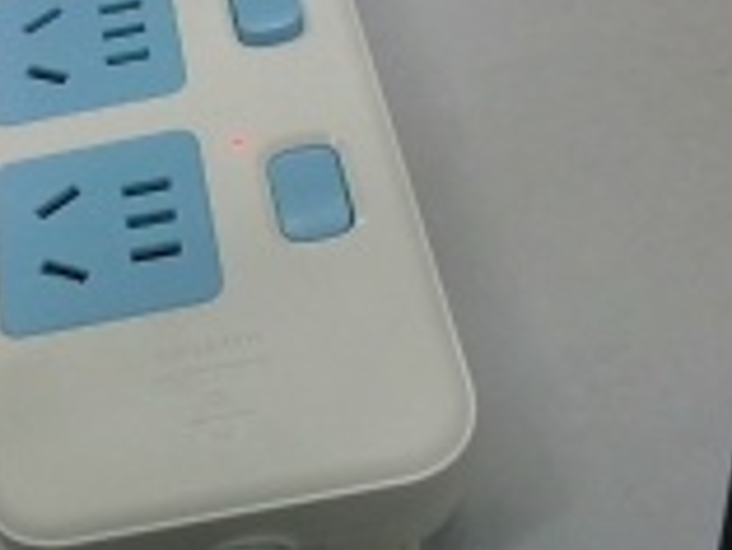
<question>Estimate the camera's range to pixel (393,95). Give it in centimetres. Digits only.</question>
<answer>21.1</answer>
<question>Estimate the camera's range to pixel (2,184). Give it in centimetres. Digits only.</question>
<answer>16.0</answer>
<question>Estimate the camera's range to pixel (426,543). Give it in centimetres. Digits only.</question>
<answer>16.1</answer>
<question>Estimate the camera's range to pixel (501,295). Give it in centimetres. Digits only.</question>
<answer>18.7</answer>
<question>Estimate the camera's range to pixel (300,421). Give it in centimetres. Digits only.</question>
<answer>14.2</answer>
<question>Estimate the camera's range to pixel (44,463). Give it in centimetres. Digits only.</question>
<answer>13.5</answer>
